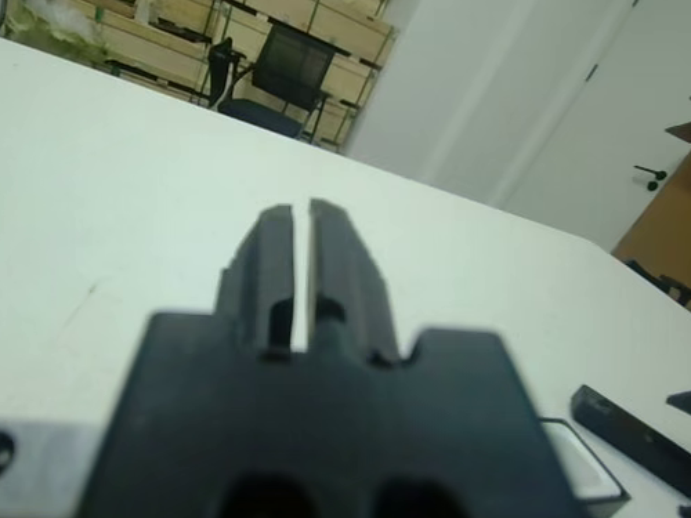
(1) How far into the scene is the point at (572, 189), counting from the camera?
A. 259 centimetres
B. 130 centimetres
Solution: A.
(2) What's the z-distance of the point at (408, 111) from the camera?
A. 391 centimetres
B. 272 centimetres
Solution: B.
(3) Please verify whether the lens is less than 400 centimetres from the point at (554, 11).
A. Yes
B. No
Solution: A.
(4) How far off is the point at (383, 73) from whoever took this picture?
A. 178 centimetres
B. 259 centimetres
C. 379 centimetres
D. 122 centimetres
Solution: B.
